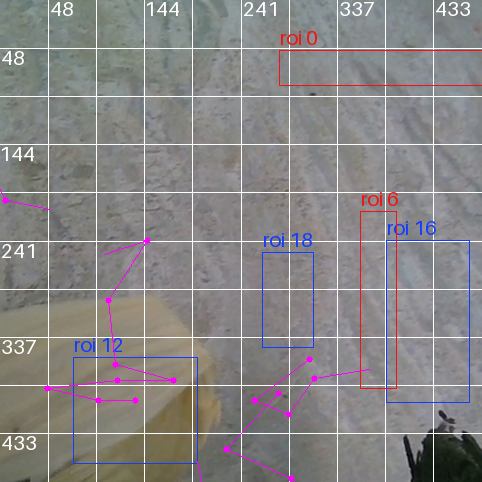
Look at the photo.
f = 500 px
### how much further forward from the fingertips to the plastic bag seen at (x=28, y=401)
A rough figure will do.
6 millimetres

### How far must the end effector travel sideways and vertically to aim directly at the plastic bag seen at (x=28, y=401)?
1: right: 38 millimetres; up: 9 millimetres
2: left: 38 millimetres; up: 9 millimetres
2: left: 38 millimetres; up: 9 millimetres

